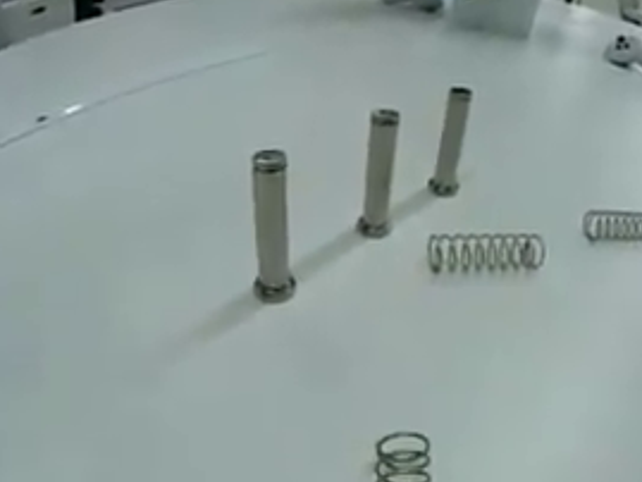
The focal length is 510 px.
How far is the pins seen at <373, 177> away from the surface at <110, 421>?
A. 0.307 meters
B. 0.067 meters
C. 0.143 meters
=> C. 0.143 meters
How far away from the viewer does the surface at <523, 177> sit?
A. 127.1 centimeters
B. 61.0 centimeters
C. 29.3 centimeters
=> C. 29.3 centimeters
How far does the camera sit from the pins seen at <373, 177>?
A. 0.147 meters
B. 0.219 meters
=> B. 0.219 meters
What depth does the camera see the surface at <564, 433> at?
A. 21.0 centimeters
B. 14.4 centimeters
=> B. 14.4 centimeters
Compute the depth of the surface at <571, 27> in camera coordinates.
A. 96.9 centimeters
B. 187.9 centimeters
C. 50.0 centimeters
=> A. 96.9 centimeters
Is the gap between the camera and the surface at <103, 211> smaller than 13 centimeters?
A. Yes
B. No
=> B. No
